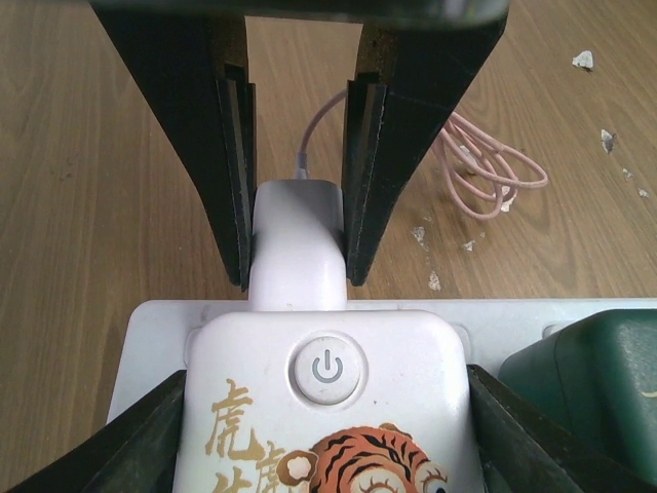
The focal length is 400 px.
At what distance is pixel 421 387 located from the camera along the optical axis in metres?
0.075

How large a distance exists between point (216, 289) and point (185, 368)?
5.1cm

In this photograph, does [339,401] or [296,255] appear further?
[296,255]

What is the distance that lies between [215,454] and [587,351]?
74mm

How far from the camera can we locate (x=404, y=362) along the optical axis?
0.251 feet

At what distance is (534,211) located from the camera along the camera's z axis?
19.7 centimetres

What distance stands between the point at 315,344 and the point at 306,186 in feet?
0.169

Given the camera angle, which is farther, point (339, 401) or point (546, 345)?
point (546, 345)

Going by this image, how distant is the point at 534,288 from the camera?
0.586 ft

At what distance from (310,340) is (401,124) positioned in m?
0.046

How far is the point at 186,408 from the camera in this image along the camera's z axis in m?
0.076

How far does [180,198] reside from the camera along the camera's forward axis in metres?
0.205

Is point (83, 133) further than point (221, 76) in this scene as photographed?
Yes

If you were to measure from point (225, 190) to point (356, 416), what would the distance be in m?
0.053

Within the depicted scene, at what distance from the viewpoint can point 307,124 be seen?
0.226 meters

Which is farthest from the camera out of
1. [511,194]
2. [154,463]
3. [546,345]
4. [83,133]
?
[83,133]

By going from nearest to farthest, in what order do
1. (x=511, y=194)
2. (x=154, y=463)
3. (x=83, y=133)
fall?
1. (x=154, y=463)
2. (x=511, y=194)
3. (x=83, y=133)

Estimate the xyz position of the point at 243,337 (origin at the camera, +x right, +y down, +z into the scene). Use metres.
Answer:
(-0.016, 0.017, 0.078)

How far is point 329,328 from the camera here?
7.9 cm

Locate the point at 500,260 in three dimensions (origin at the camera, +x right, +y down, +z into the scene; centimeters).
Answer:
(8.0, 0.4, 18.5)

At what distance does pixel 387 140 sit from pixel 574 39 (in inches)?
9.92

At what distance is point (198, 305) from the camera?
0.148 metres

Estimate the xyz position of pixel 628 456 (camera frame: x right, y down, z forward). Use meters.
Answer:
(0.054, 0.037, 0.071)
